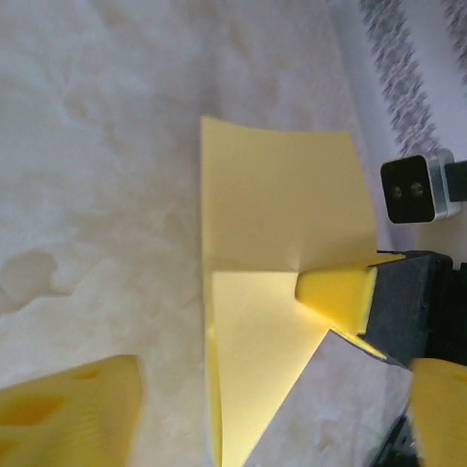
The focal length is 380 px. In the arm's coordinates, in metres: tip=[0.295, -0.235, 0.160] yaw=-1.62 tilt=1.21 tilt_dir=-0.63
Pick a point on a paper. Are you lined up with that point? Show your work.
Paper: at (286, 208)
Spot straight below the gripper: (5, 391)
Gap right in the image ≈ 0.074 m
Gap up in the image ≈ 0.096 m
Image right, in the arm's axes = (cos(yaw), sin(yaw)) = (cos(-1.62), sin(-1.62)) = (-0.049, -0.999)
Image up, in the arm's axes = (-sin(yaw), cos(yaw)) = (0.999, -0.049)
Move = gap right × image right + gap up × image up = 0.074 × (-0.049, -0.999) + 0.096 × (0.999, -0.049) = (0.092, -0.079) m
Target = tip + move = (0.295, -0.235) + (0.092, -0.079) = (0.387, -0.314) m
Distance to move = √(0.092² + (-0.079)²) = 0.121 m
Lined up (within 0.02 m)? 0.121 ≥ 0.02, so no
